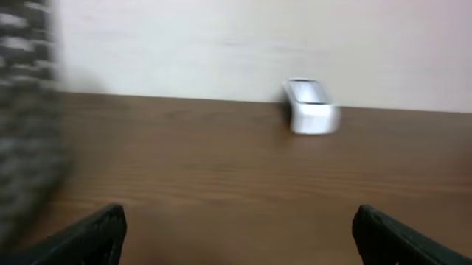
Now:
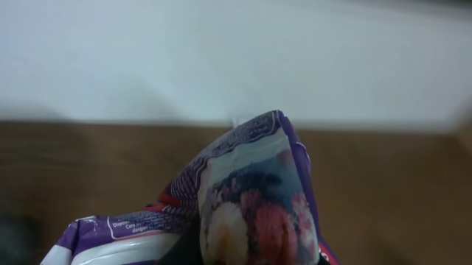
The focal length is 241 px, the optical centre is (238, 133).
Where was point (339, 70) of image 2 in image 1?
[384, 41]
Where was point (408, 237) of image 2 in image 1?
out of view
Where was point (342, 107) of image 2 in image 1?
[390, 89]
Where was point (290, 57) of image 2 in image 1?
[337, 23]
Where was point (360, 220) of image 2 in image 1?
[460, 178]
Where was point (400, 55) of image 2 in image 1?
[442, 23]
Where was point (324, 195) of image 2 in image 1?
[403, 156]
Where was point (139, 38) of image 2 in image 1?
out of view
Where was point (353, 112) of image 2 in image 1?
[402, 98]
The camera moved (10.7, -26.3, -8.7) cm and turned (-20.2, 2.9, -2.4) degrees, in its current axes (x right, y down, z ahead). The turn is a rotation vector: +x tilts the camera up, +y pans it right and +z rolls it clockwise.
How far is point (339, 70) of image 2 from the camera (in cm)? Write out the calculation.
Same point in image 1: (384, 41)
Lens distortion: small
Without the rotation = (384, 41) rotated by (20.2, -2.9, 2.4) degrees = (405, -63)
Disparity in y = -63 - 70 = -133 px
Pixels from centre = -63 - 133 = -196 px
Depth = (focal length × move down - pixels from centre × move ahead) / disparity = (241 × (-26.3) - (-196) × (-8.7)) / (-133) = (-6338.3 - 1705.2) / (-133) = -8043.5 / (-133) = 60.5 cm
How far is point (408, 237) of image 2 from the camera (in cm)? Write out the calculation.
Same point in image 1: out of view, so can't triangulate
Estimated depth ≈ 54.5 cm
